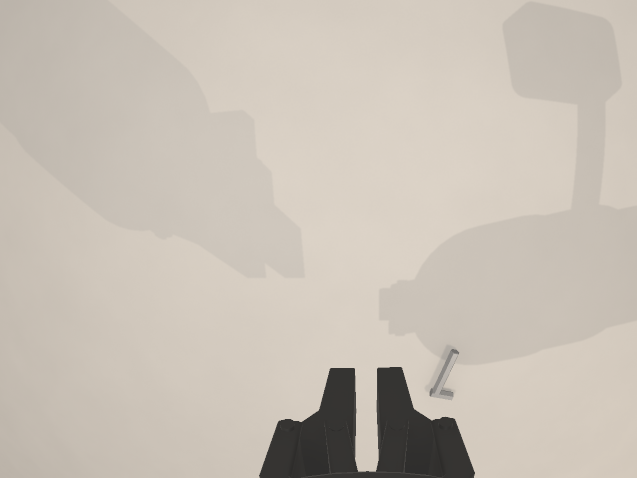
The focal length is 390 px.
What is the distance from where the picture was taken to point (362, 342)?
0.658ft

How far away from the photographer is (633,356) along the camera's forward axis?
187 mm

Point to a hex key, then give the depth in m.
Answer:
(443, 378), 0.197 m

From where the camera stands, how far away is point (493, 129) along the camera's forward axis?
16.2 cm

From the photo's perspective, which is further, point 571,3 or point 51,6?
point 51,6

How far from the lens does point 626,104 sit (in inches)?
5.79

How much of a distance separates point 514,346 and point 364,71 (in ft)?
0.540

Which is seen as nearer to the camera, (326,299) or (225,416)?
(326,299)

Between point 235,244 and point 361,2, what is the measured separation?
13.0 cm

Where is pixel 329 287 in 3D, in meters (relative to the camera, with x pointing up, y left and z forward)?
(-0.024, -0.005, 0.193)

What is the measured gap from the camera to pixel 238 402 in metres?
0.223

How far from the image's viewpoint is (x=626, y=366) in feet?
0.621

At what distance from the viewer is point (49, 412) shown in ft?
0.847

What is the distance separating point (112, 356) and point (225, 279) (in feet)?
0.354

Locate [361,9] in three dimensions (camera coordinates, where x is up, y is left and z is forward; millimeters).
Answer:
(103, -17, 153)

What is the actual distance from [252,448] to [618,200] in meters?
0.270

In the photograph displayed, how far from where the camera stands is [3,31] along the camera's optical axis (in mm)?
171
